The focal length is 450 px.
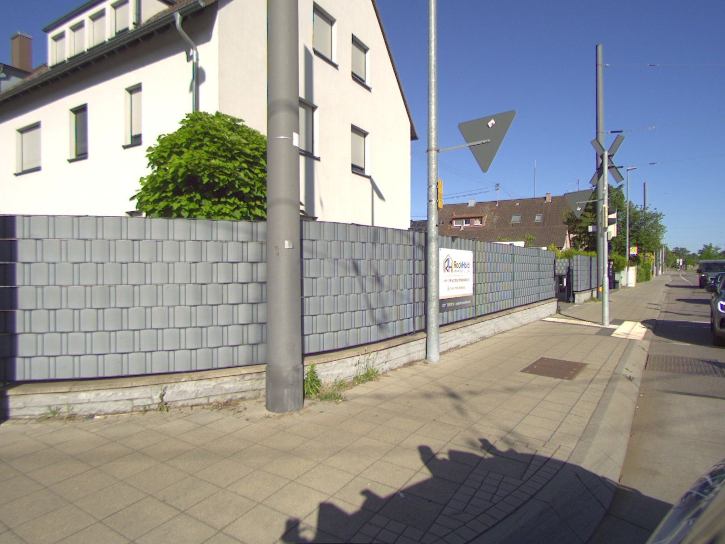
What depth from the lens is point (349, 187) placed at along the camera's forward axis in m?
13.5

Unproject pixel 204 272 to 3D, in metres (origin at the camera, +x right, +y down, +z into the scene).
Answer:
(-1.52, 0.00, 4.25)

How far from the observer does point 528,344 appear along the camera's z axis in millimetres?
8101

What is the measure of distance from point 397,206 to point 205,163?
1134 centimetres

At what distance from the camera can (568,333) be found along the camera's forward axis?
9566 mm

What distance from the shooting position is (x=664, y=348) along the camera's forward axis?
29.0 feet

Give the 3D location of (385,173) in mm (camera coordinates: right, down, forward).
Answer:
(799, -3285, 15643)

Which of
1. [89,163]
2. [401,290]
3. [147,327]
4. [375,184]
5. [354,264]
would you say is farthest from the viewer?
[375,184]

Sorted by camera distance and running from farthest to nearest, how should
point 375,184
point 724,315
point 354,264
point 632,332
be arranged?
point 375,184 → point 632,332 → point 724,315 → point 354,264

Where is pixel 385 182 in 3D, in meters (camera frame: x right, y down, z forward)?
(0.80, -3.01, 15.65)

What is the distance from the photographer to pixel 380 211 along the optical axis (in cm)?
1533

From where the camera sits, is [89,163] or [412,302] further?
[89,163]

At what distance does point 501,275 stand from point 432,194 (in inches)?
158

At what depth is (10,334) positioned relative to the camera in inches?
149

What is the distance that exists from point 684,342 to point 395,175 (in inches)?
389

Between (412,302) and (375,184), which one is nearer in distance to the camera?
(412,302)

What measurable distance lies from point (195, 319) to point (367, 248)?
2.24 metres

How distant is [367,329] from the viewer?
5.53 m

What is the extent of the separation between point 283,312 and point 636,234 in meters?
45.6

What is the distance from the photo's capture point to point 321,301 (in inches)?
196

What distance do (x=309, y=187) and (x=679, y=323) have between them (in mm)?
10703

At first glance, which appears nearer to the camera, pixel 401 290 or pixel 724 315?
pixel 401 290

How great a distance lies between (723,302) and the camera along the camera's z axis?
30.1 feet
